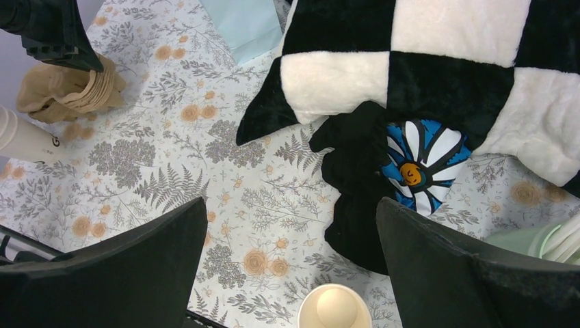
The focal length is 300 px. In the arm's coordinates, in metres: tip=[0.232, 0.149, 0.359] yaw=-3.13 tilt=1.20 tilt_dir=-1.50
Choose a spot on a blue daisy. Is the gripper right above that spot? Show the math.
Blue daisy: pixel (429, 153)
Going straight down, the gripper lands at: (331, 246)
Gap right in the picture ≈ 0.146 m
Gap up in the picture ≈ 0.118 m
Picture right, in the arm's axes = (cos(yaw), sin(yaw)) = (cos(-3.13), sin(-3.13)) = (-1.000, -0.012)
Picture up, in the arm's axes = (-sin(yaw), cos(yaw)) = (0.012, -1.000)
Move = gap right × picture right + gap up × picture up = 0.146 × (-1.000, -0.012) + 0.118 × (0.012, -1.000) = (-0.145, -0.120) m
New position = tip + move = (0.232, 0.149) + (-0.145, -0.120) = (0.087, 0.029) m
Length of the move = √((-0.145)² + (-0.120)²) = 0.188 m
Lined up (within 0.02 m)? 0.188 ≥ 0.02, so no
